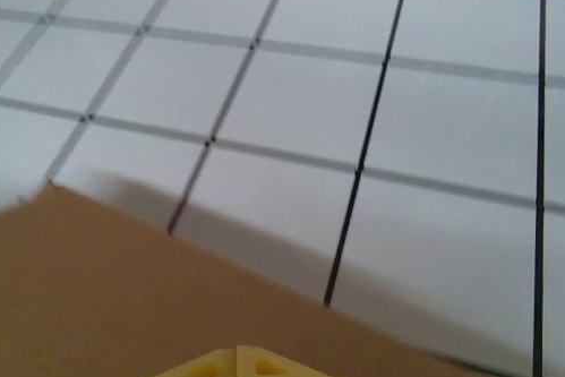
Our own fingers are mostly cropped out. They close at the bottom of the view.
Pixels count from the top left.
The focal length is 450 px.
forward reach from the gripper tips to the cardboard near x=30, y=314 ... 8.1 cm
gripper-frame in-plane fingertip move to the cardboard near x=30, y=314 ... 8.6 cm to the left, then 5.2 cm down
